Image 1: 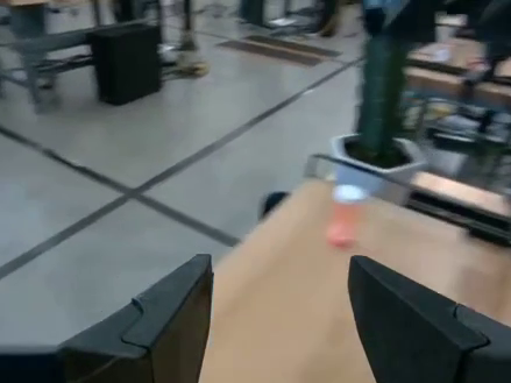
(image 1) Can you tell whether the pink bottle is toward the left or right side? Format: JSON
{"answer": "right"}
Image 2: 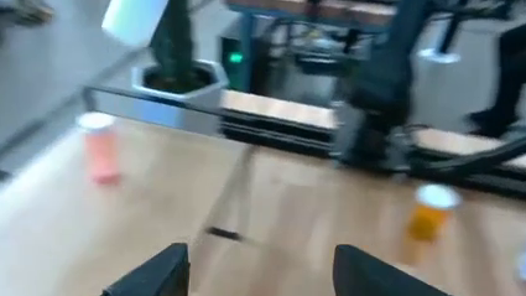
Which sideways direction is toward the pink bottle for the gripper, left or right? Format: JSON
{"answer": "left"}
